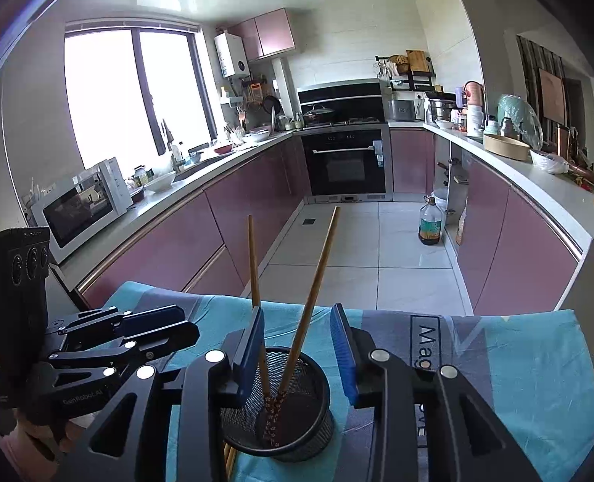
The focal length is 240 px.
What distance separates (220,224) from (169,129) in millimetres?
688

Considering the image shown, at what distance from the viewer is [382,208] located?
6.844 ft

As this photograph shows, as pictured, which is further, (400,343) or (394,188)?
(394,188)

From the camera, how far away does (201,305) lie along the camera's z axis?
13.86 inches

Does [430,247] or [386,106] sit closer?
[430,247]

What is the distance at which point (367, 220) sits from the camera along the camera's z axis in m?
1.957

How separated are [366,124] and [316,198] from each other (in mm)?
928

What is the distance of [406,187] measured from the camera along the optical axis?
2.048 meters

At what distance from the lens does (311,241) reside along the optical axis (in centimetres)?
183.8

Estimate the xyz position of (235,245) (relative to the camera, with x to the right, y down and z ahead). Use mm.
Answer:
(-344, 26, 1276)

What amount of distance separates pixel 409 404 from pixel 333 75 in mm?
2786

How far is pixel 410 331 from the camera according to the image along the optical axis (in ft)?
0.796

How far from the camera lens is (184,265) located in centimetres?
90.0

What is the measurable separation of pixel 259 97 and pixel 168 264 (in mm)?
2231

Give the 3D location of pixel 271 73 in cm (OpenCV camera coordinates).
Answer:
(-29.3, -194.9, 219.1)

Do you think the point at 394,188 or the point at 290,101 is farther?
the point at 290,101

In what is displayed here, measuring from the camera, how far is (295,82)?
2.237 m
